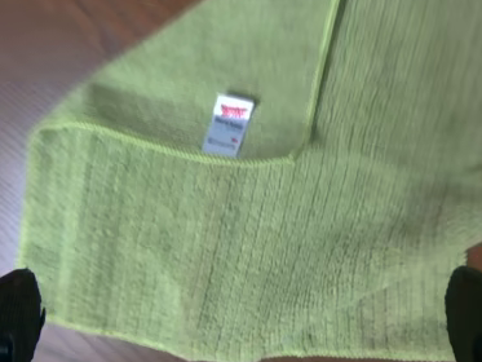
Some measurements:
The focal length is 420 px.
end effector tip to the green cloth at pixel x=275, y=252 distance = 174 millimetres
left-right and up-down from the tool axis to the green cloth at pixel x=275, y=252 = 24 millimetres right / 99 millimetres down
